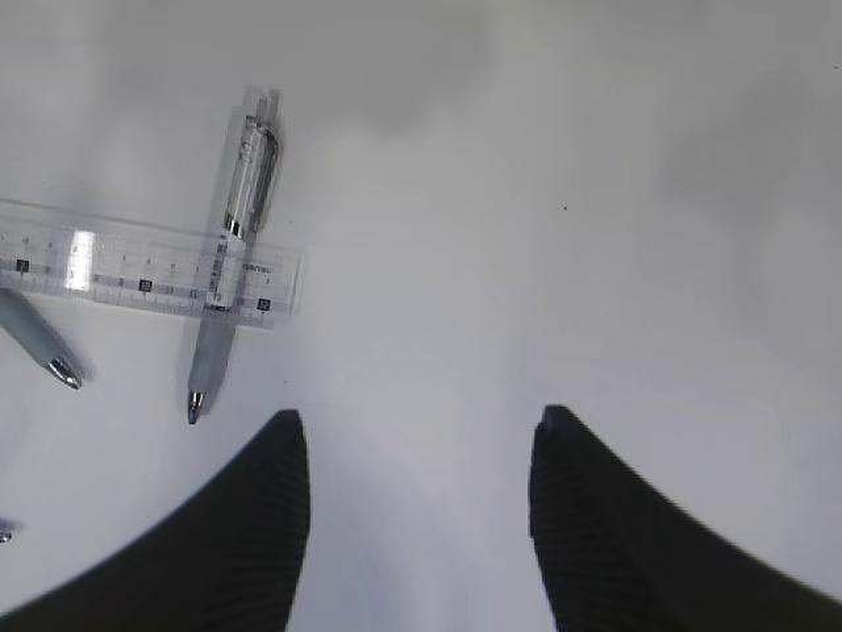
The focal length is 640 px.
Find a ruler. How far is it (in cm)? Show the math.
Pixel: (57, 250)
Endpoints: (137, 308), (152, 224)
Size in pixels = sqrt((152 - 137)**2 + (308 - 224)**2) = 85 px
Physical size ~ 3.8 cm
Depth = focal length * physical size / size in pixels = 640 * 3.8 / 85 = 28.6 cm
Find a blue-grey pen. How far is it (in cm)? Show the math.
Pixel: (250, 191)
Endpoints: (201, 414), (270, 95)
Size in pixels = sqrt((270 - 201)**2 + (414 - 95)**2) = 326 px
Physical size ~ 14.8 cm
Depth = focal length * physical size / size in pixels = 640 * 14.8 / 326 = 29.1 cm
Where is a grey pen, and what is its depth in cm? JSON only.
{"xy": [21, 321], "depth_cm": 27.9}
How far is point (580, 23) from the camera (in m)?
0.30
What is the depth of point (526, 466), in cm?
31.9
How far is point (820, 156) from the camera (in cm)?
31.4
